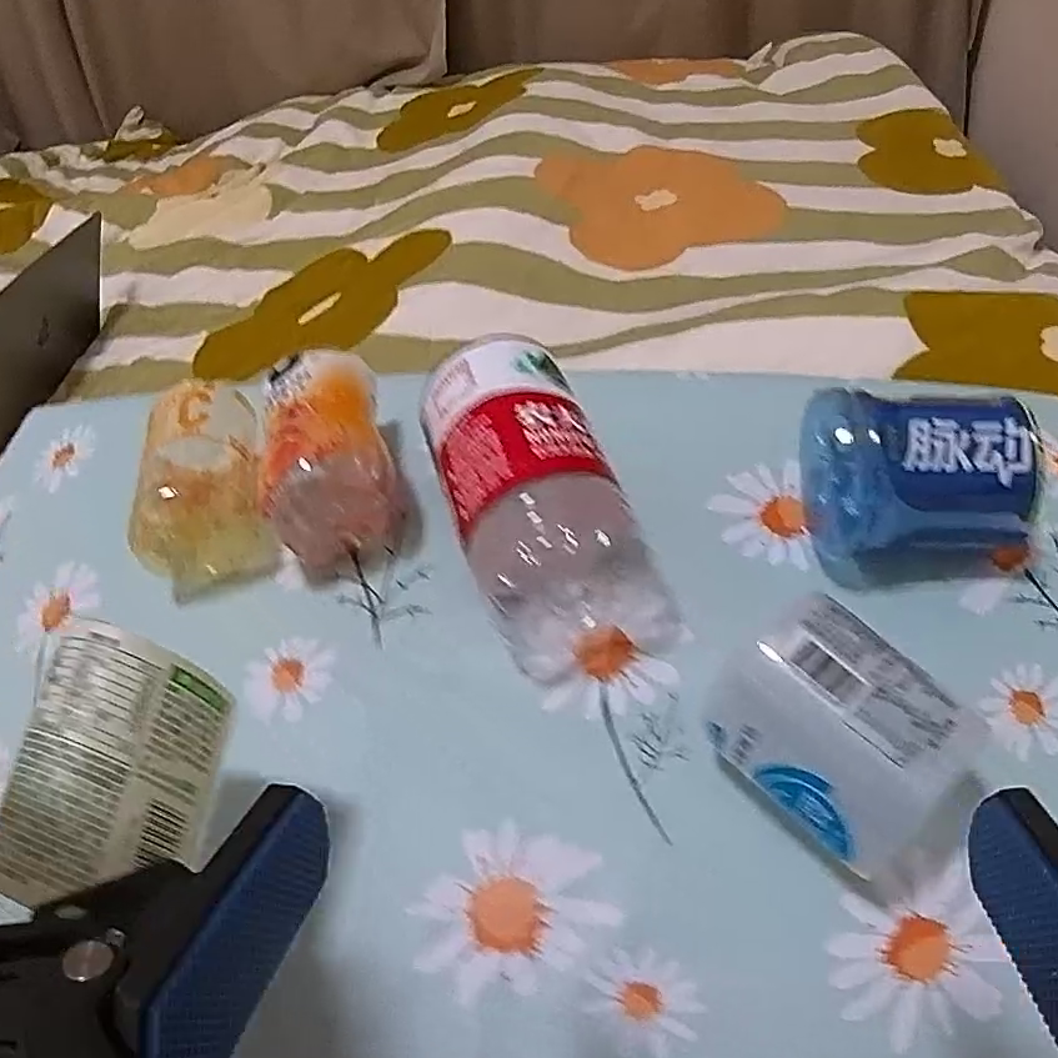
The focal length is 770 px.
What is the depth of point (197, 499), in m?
0.284
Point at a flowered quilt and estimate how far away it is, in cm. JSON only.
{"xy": [591, 229], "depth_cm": 77.9}
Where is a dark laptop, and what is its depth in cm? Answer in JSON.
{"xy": [29, 354], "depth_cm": 66.8}
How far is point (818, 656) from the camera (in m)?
0.214
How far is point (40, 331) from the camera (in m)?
0.678
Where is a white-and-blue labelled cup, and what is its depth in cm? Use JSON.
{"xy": [841, 741], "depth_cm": 20.2}
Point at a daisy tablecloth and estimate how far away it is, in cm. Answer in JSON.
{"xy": [516, 766], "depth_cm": 26.2}
